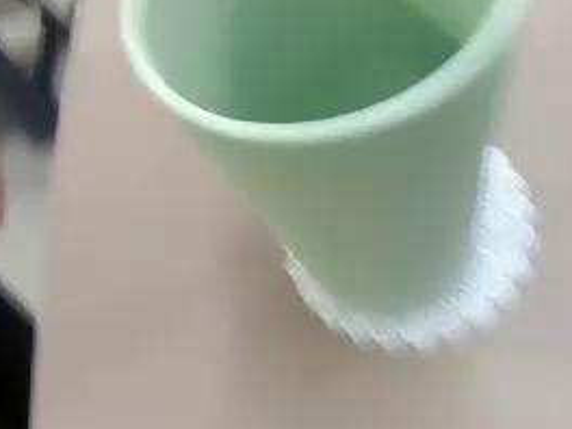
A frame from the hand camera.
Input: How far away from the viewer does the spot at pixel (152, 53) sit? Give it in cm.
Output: about 15.9 centimeters
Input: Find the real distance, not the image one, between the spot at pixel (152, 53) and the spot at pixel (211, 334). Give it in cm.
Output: about 16.0 centimeters
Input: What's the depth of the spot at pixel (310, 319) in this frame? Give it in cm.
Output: about 29.2 centimeters
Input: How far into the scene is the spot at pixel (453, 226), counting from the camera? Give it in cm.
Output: about 20.6 centimeters
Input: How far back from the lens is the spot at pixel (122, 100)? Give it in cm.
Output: about 35.9 centimeters
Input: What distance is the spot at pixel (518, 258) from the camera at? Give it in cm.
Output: about 28.2 centimeters
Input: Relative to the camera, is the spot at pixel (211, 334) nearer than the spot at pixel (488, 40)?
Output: no
